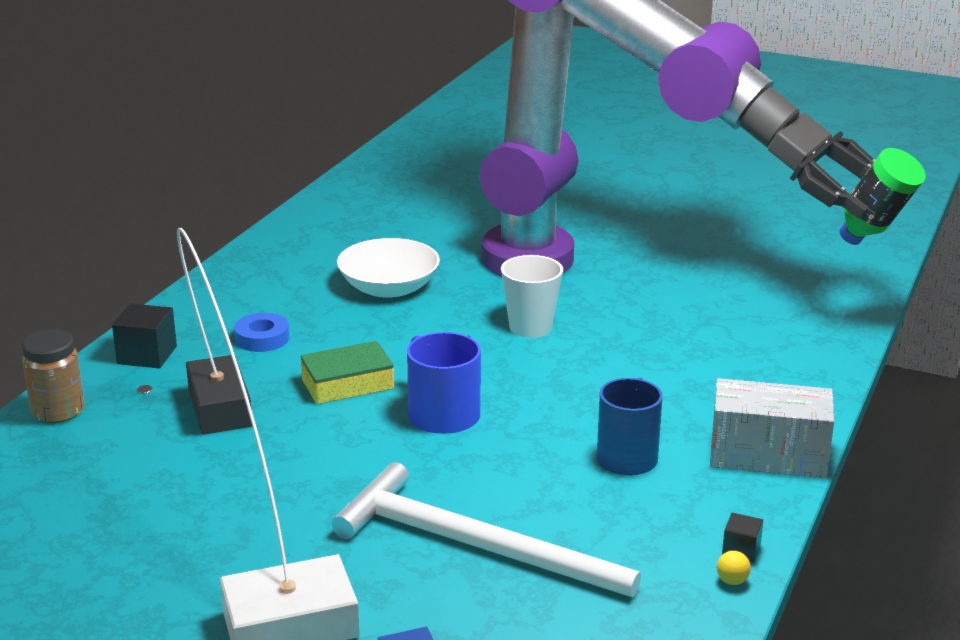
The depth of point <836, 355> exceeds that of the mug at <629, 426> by 0.26 m.
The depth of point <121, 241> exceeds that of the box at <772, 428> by 2.09 m.
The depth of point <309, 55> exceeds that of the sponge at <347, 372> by 3.20 m.
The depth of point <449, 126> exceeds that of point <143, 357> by 0.72 m.
